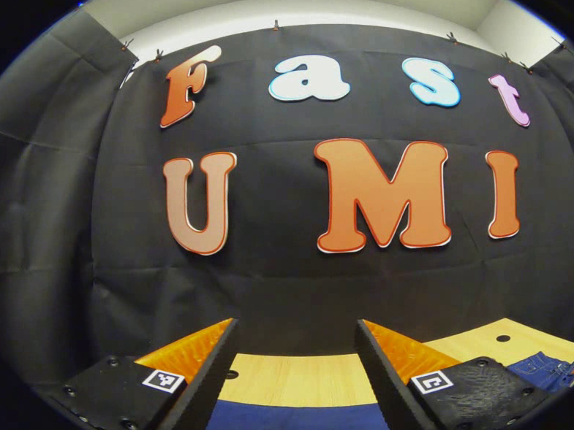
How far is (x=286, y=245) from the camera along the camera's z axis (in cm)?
62.4

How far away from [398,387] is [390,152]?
627 millimetres

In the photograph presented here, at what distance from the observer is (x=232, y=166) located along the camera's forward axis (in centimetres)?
62.0

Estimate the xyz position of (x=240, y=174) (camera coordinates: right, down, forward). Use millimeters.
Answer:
(-128, -126, 630)

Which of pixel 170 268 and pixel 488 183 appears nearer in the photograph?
pixel 488 183

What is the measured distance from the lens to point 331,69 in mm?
598

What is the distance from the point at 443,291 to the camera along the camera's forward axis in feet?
1.734

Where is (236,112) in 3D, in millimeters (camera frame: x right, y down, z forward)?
(-153, -346, 627)

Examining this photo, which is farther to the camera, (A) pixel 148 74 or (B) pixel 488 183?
(A) pixel 148 74

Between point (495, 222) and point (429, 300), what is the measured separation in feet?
1.068

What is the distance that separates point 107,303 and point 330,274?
75.5 centimetres

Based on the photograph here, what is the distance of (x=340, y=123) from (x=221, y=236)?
0.487 metres

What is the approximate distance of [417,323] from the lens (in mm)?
558

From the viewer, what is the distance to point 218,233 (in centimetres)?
63.6

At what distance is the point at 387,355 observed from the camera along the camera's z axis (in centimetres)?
8.7

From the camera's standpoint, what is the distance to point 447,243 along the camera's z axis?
52.5 cm

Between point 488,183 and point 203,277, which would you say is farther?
point 203,277

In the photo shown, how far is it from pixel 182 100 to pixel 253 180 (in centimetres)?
43.5

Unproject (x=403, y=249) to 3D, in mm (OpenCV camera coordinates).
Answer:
(312, 102, 566)

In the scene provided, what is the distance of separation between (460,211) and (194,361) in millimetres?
681

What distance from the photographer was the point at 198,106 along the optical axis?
2.126 ft
